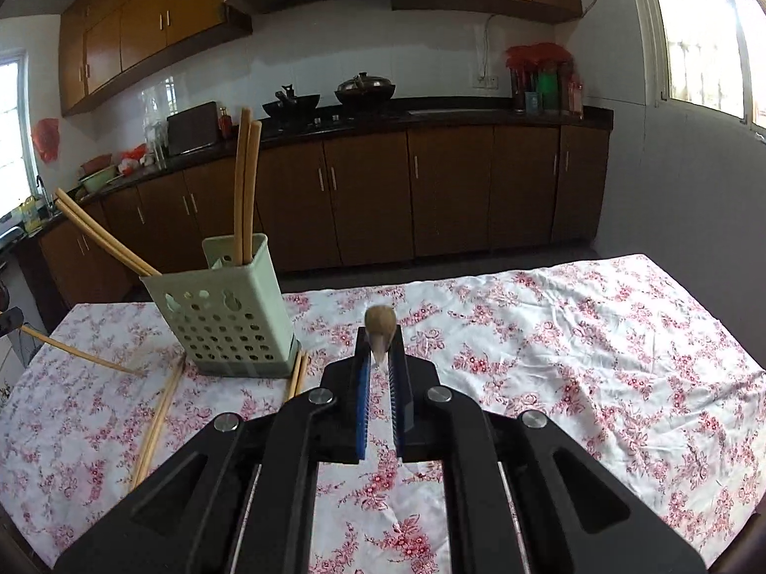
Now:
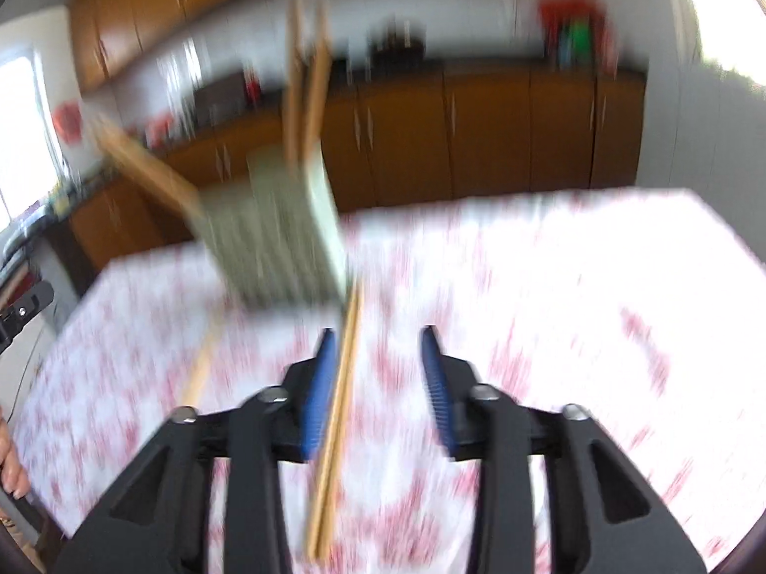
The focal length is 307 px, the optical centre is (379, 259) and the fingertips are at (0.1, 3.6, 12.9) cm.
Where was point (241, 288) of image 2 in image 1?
[195, 352]
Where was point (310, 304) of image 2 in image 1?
[258, 371]
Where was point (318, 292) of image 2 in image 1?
[264, 363]
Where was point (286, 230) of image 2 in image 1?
[233, 310]
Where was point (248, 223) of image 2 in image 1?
[199, 295]
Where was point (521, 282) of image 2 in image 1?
[461, 351]
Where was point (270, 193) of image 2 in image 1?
[218, 278]
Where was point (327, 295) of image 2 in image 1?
[272, 366]
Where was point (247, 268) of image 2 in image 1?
[199, 335]
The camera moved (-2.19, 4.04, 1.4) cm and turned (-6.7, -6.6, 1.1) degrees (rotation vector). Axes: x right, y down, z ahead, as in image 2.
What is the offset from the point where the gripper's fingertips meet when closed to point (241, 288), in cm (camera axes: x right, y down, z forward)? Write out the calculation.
Same point in image 1: (195, 352)
Lens distortion: too large to triangulate
Depth by eye ≈ 29.4 cm
Right of the camera ≈ -14.3 cm
Down from the camera ≈ 3.0 cm
Offset = (right, down, depth) − fingertips = (-14.3, 3.0, 29.4) − (0.1, 3.6, 12.9) = (-14.4, -0.6, 16.5) cm
If I closed now, would that point be between the fingertips? no
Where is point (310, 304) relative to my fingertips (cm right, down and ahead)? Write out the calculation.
Same point in image 1: (258, 371)
Lens distortion: too large to triangulate
Depth by eye ≈ 30.1 cm
Right of the camera ≈ -6.9 cm
Down from the camera ≈ 4.5 cm
Offset = (right, down, depth) − fingertips = (-6.9, 4.5, 30.1) − (0.1, 3.6, 12.9) = (-7.0, 0.9, 17.2) cm
If I closed now, would that point be between the fingertips? no
